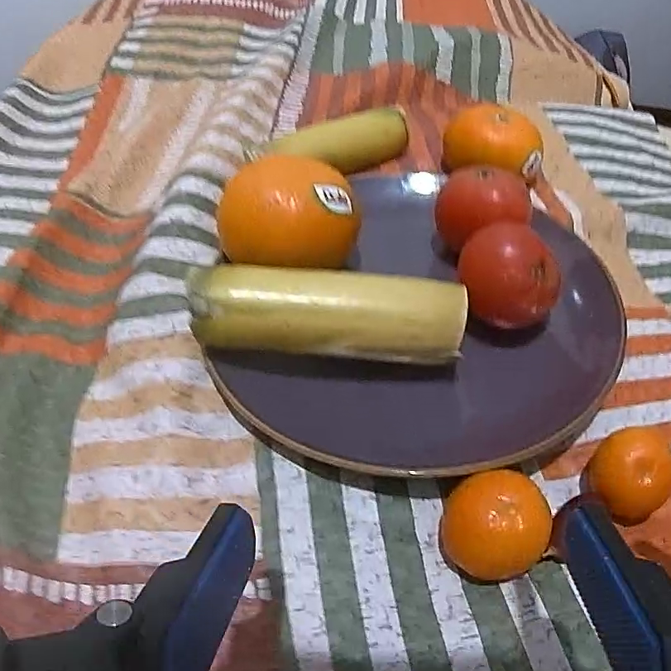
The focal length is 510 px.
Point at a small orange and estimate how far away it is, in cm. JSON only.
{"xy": [495, 529], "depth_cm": 15.2}
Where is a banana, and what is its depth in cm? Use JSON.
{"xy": [284, 309], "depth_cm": 18.1}
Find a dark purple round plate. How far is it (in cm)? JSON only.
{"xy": [518, 395], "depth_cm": 20.7}
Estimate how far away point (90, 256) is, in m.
0.243
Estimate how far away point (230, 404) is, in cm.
19.2
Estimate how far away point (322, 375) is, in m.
0.207
